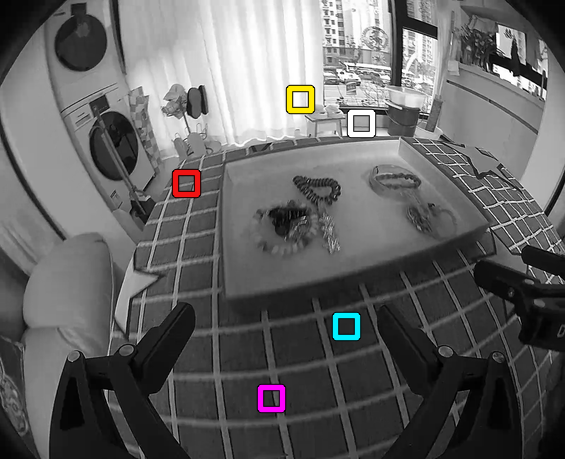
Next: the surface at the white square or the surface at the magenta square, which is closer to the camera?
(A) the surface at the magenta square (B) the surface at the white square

A

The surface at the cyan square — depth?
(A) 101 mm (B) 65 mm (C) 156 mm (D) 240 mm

C

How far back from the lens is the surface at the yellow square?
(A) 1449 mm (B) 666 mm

A

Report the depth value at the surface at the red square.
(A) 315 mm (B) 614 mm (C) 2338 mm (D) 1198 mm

A

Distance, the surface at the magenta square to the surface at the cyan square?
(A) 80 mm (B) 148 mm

A

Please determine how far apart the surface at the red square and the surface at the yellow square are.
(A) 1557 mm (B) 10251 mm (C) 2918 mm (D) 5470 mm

A

